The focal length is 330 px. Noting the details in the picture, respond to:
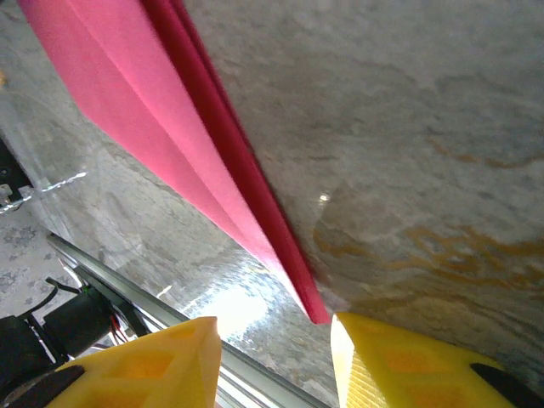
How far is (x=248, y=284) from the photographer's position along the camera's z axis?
12.3 cm

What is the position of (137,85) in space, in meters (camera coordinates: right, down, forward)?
(-0.043, -0.038, 0.104)

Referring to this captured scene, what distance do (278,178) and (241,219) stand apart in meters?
0.024

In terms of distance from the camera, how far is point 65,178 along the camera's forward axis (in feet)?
0.824

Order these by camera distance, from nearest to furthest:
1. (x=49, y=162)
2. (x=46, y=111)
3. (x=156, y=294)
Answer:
(x=46, y=111) < (x=156, y=294) < (x=49, y=162)

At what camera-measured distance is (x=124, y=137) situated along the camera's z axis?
0.133m

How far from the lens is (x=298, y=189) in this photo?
3.12 inches

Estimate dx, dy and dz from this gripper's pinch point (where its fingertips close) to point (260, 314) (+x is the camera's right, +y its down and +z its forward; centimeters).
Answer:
(-0.6, 0.7, 3.6)

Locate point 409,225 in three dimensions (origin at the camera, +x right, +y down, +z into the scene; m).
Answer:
(0.026, 0.004, 0.063)

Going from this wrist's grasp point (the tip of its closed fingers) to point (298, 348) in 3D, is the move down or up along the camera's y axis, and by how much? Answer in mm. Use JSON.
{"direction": "down", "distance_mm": 17}

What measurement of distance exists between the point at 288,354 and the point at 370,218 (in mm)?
86

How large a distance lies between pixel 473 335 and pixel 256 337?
9.9 cm

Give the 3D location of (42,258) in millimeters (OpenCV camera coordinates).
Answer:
(-443, 105, 632)

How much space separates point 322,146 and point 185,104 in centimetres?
4.4

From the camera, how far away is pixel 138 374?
7.2cm

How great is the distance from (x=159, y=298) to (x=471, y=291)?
217mm

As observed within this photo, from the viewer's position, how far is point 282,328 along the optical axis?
0.123 m

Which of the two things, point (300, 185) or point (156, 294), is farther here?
point (156, 294)

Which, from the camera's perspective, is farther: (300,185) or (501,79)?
(300,185)

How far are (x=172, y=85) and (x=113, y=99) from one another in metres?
0.046

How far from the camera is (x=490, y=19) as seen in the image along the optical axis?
0.132ft

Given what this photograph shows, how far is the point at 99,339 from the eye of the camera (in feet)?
1.325

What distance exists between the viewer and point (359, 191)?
6.7cm

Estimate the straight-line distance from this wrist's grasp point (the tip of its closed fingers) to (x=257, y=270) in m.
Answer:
0.025

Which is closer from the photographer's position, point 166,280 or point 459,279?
point 459,279

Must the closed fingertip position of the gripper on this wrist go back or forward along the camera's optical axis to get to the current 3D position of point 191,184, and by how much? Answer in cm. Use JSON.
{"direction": "forward", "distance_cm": 1.9}

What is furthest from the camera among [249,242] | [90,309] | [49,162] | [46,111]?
[90,309]
